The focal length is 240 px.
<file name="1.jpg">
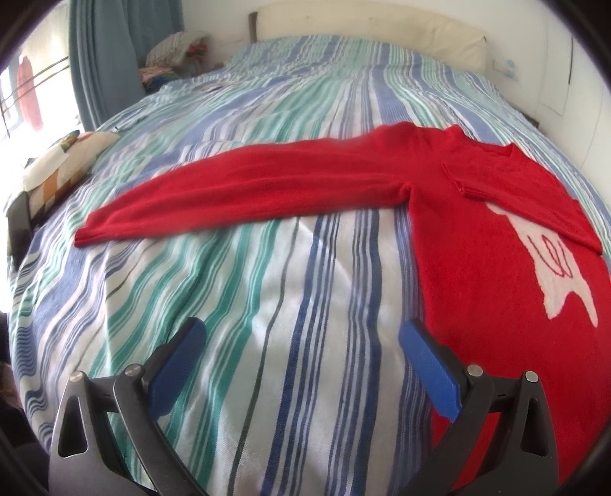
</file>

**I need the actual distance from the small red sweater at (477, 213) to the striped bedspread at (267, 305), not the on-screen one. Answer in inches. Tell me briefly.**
They're about 7.6 inches apart.

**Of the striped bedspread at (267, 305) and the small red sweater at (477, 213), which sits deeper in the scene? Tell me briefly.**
The small red sweater, by depth.

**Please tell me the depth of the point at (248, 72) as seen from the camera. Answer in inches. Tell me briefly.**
I'd estimate 32.4 inches.

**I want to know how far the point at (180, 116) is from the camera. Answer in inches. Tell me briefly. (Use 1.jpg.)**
15.6 inches, roughly.

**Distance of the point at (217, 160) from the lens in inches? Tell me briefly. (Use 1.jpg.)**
It's 8.5 inches away.

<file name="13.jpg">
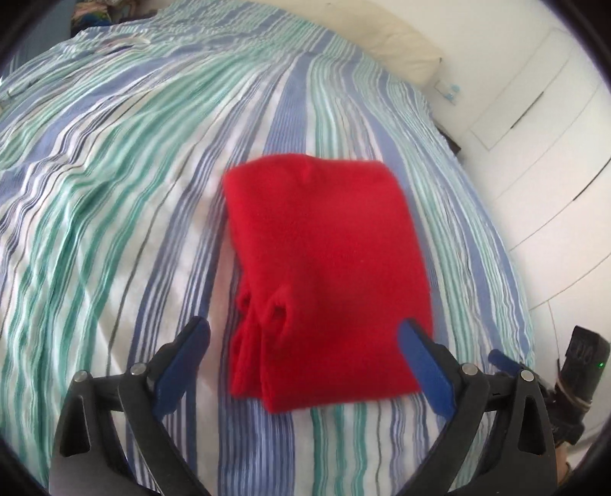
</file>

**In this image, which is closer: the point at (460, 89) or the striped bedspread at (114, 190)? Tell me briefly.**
The striped bedspread at (114, 190), I think.

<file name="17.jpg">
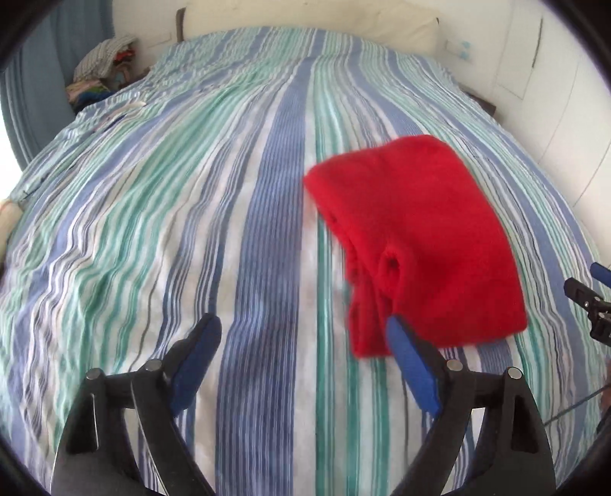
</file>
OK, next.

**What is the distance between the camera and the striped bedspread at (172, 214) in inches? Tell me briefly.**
8.3 inches or so.

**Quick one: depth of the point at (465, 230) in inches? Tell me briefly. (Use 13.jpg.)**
The camera is 15.8 inches from the point at (465, 230).

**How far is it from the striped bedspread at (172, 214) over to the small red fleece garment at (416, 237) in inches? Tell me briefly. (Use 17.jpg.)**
roughly 8.9 inches

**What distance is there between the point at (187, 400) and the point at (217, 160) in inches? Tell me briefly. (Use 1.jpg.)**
Roughly 8.4 inches in a straight line.

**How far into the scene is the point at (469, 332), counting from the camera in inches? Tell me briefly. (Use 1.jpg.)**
About 4.2 inches.

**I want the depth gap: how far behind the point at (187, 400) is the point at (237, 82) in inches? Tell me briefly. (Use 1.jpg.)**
The point at (237, 82) is 21.1 inches farther back.

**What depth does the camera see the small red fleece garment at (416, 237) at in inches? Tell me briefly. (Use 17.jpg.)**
It's roughly 6.4 inches from the lens.

